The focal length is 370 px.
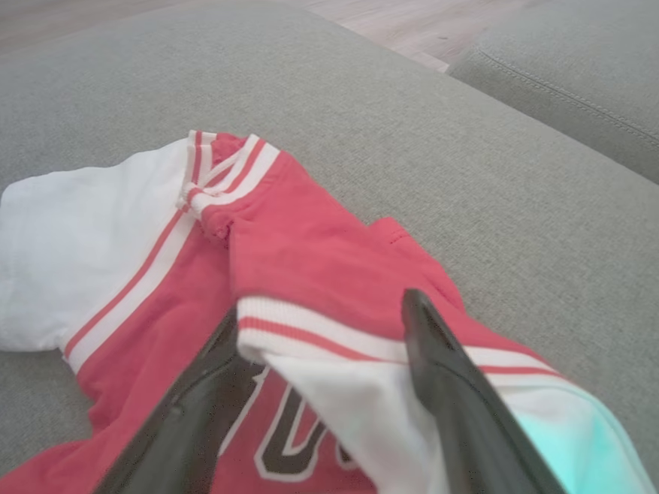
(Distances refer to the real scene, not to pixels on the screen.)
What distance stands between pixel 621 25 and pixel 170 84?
0.57m

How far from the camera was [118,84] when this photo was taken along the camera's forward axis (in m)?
0.31

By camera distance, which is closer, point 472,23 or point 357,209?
point 357,209

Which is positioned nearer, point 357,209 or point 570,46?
point 357,209

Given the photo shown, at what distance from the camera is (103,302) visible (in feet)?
0.56

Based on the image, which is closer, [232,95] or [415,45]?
[232,95]

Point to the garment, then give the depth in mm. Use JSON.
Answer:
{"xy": [309, 257], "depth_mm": 121}

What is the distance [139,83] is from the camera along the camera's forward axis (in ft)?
1.02

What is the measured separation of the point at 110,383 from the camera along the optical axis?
0.15m

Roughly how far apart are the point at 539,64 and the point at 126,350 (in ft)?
1.73

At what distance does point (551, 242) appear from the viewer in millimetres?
213

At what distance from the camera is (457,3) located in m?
1.53

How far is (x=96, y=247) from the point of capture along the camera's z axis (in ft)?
0.64

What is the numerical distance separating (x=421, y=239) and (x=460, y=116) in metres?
0.15

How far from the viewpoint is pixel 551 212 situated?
0.23 m

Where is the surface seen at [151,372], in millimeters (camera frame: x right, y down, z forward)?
(-73, 52, 147)

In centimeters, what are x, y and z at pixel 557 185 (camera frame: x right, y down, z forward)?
(15.5, -4.1, 25.4)
